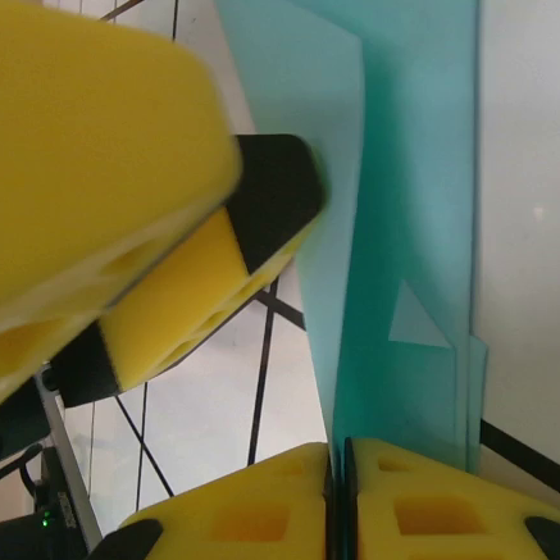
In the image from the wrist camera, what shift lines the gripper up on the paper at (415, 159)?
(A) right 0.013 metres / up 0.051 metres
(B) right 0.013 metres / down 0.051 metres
(A)
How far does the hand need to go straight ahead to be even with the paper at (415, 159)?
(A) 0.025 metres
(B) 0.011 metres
(A)
